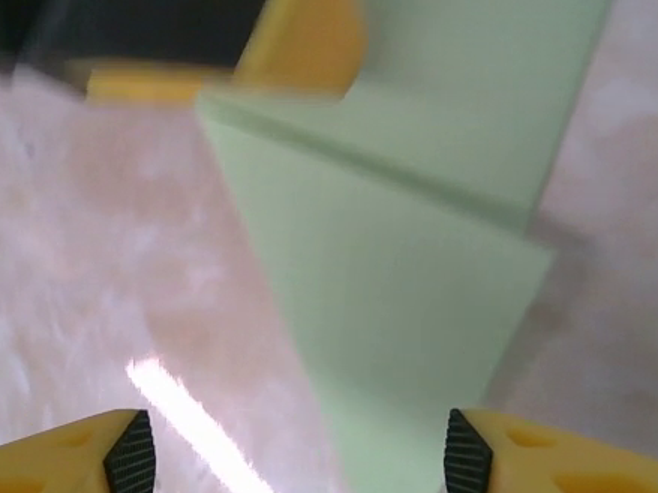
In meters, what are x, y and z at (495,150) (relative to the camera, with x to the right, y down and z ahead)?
(0.049, -0.028, 0.175)

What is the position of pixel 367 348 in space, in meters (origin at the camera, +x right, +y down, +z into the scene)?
(0.011, 0.030, 0.177)

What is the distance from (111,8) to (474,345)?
12.6 centimetres

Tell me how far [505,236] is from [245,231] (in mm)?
82

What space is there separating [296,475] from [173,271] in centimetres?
7.7

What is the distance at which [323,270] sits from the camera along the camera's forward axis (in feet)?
0.61

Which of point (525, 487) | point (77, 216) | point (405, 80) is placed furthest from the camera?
point (77, 216)

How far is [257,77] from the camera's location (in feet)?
0.35

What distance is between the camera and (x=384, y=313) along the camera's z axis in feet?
0.58

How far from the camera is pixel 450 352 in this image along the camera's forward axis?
0.17 meters

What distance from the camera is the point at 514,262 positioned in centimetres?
16.9

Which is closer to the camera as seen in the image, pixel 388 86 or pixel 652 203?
pixel 652 203

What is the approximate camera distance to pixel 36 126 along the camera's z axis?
23.2 centimetres

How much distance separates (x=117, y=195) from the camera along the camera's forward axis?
0.701 ft

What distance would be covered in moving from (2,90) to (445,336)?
0.683 ft

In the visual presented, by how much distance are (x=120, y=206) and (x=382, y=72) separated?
105mm

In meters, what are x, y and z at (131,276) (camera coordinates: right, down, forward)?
(-0.070, 0.011, 0.206)

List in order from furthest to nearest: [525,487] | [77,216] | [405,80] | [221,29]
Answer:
[77,216]
[405,80]
[221,29]
[525,487]

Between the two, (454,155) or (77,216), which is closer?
(454,155)

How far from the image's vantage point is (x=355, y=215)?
185mm

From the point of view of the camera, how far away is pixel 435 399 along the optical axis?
0.555 ft

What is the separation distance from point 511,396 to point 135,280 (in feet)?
0.42

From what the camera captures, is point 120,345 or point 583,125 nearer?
point 583,125
